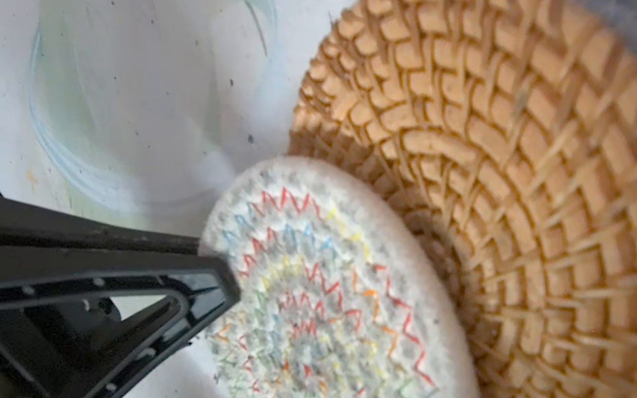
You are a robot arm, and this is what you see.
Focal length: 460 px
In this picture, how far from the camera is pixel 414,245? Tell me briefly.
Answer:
It's about 8.8 cm away.
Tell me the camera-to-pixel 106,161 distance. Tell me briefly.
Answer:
27.1 cm from the camera.
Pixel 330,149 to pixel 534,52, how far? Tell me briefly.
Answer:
5.4 cm or so.
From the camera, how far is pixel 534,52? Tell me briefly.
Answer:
Maybe 7.0 cm.
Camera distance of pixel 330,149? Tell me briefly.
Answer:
It's roughly 11.3 cm from the lens.
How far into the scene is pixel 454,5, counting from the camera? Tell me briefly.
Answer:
8.3 cm, roughly.
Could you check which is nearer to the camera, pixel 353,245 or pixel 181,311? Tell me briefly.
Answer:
Pixel 353,245 sits closer.
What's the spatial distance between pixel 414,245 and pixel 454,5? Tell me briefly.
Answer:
Around 4.1 cm, point to point.
